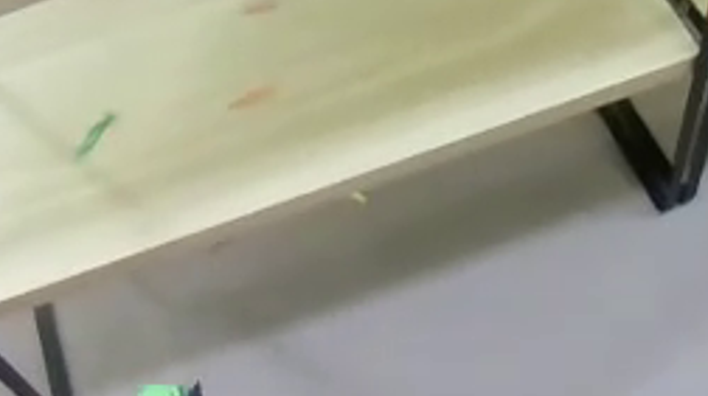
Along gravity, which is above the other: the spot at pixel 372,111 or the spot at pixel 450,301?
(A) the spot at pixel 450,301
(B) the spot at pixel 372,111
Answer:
B
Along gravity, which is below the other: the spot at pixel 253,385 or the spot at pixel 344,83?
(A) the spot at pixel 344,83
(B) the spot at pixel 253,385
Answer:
B
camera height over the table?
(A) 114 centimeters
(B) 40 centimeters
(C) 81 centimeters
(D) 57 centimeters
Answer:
D
